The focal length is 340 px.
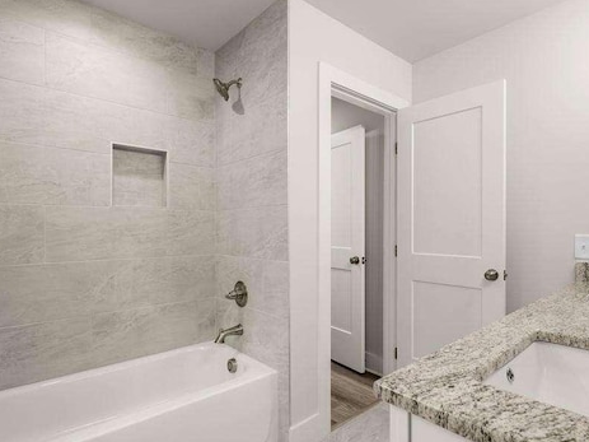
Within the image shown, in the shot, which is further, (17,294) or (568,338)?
(17,294)

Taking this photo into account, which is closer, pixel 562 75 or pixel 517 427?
pixel 517 427

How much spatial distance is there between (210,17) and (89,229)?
1.39 metres

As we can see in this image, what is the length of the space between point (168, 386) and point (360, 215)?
1799 millimetres

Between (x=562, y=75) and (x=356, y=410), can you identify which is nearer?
(x=562, y=75)

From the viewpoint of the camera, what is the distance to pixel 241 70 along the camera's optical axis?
2178 mm

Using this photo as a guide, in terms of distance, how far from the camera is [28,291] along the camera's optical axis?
177 cm

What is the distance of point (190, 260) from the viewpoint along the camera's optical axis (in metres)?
2.29

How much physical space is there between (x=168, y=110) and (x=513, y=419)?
2.29 metres

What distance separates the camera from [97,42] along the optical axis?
6.50ft

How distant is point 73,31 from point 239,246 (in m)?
1.45

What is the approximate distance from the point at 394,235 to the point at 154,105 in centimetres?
181

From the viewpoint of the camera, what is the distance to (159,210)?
2.17m

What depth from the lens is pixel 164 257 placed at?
2181 mm

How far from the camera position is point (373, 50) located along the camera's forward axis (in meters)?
2.25

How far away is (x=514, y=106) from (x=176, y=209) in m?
2.21

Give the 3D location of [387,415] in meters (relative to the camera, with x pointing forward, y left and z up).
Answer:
(2.06, -0.59, -1.23)

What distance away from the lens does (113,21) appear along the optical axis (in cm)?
205

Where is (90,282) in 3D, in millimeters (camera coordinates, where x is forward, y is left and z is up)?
(1927, 1100, -335)

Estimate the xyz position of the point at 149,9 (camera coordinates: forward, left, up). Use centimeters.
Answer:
(200, 81, 119)

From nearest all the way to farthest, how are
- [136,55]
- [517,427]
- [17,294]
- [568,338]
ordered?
1. [517,427]
2. [568,338]
3. [17,294]
4. [136,55]

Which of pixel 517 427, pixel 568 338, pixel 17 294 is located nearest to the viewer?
pixel 517 427

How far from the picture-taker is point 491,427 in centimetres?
47
